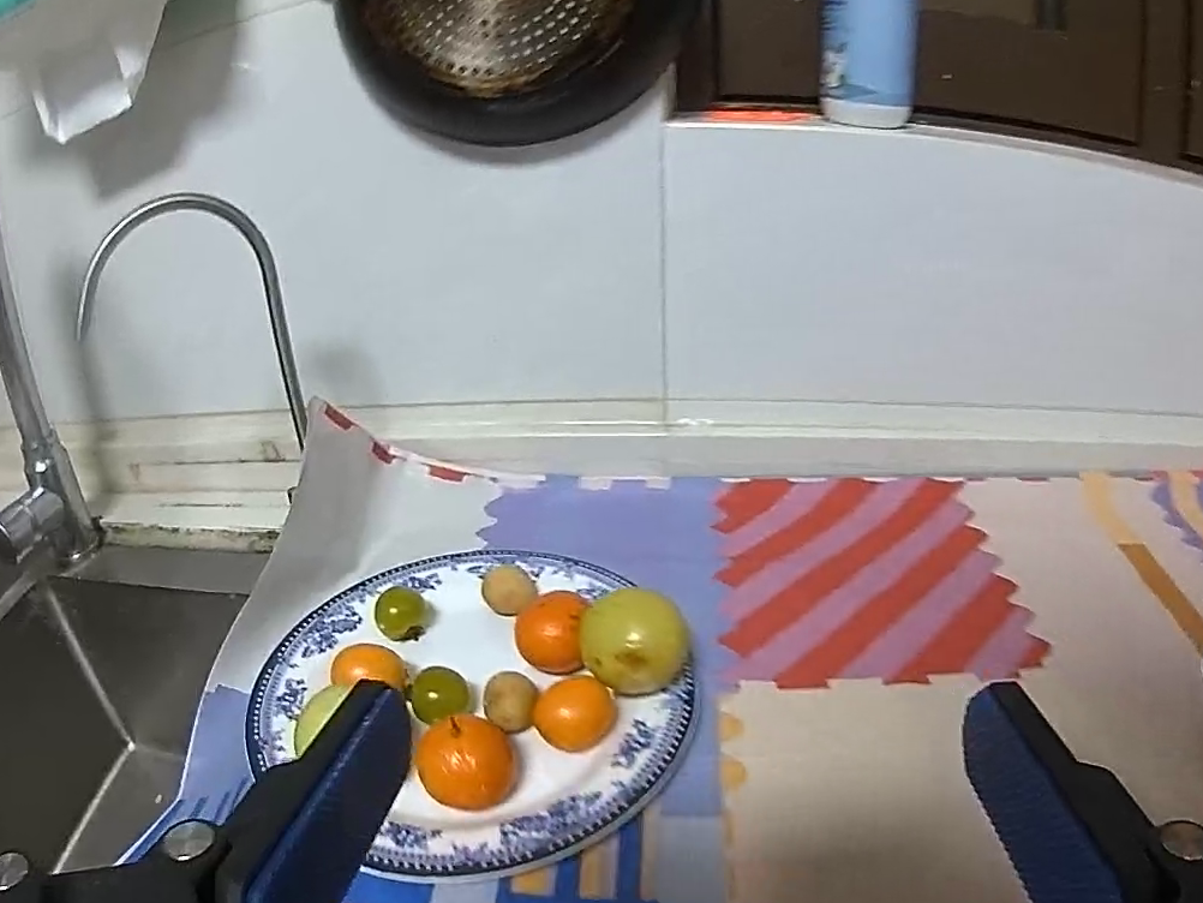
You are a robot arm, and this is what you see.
If the pale green round fruit located at (632,632) marks the destination, how far should the big orange located at (465,757) travel left/right, up/down and forward/back as the camera sees it? In centimeters, please.
6.4 cm right; 4.4 cm up; 4.2 cm forward
Is the width of the pale green round fruit located at (632,632) too great for fingers that open to 3 cm? (Y/N)
Y
The spot occupied by the big orange located at (465,757) is where the blue-and-white patterned plate located at (564,800) needs to end up; what move in the camera's left/right, up/down and forward/back directions gets it there? In centimeters, please.
3.8 cm left; 2.1 cm up; 1.1 cm back
